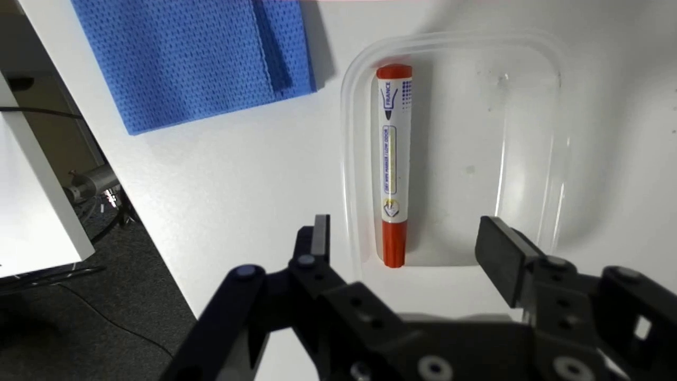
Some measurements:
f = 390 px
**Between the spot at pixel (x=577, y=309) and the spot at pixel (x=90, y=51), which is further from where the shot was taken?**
the spot at pixel (x=90, y=51)

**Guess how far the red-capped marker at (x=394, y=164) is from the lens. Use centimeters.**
about 24.0 cm

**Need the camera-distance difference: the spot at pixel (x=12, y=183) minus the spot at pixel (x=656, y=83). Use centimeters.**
about 24.1 cm

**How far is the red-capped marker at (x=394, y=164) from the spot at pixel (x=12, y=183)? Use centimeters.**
about 48.9 cm

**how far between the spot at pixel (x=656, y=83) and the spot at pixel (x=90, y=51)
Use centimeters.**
about 35.1 cm

